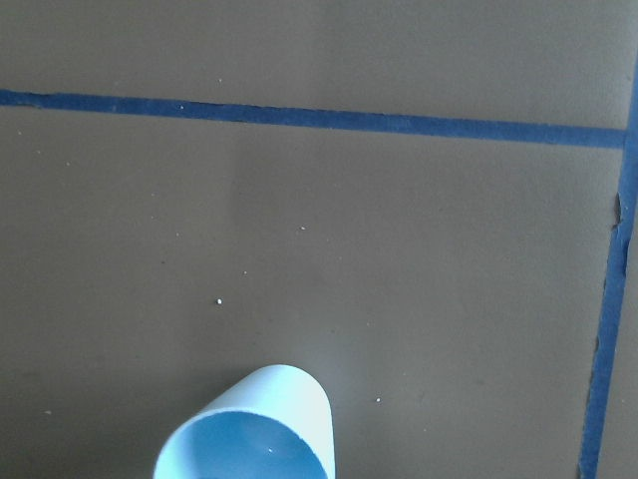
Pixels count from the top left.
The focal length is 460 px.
What is the distance between the camera and the point at column 528, row 141?

Approximately 24.4 cm

What's the depth of the point at column 240, row 259 in this frame?

Approximately 26.8 cm

Please tell me the depth of the point at column 512, row 147 as seen from the camera.

Approximately 24.5 cm

How far back from the lens is the point at column 329, row 387?

Approximately 26.7 cm

The point at column 240, row 259 and the point at column 528, row 141: distance?

Approximately 17.1 cm

